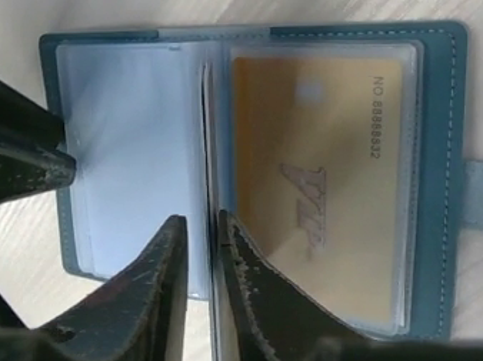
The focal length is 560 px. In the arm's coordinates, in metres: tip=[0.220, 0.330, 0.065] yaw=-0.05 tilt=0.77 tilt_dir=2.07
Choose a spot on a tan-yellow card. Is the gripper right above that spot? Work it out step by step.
Tan-yellow card: at (317, 120)
Where the gripper would land: (267, 182)
Offset right in the picture ≈ 0.016 m
Offset up in the picture ≈ 0.022 m
Picture right, in the arm's axes = (cos(yaw), sin(yaw)) = (cos(-0.05), sin(-0.05)) = (0.999, -0.050)
Picture up, in the arm's axes = (-sin(yaw), cos(yaw)) = (0.050, 0.999)
Move = offset right × picture right + offset up × picture up = 0.016 × (0.999, -0.050) + 0.022 × (0.050, 0.999) = (0.017, 0.021) m
New position = tip + move = (0.220, 0.330) + (0.017, 0.021) = (0.237, 0.351) m
Distance to move = √(0.017² + 0.021²) = 0.027 m
Lined up (within 0.02 m)? 0.027 ≥ 0.02, so no
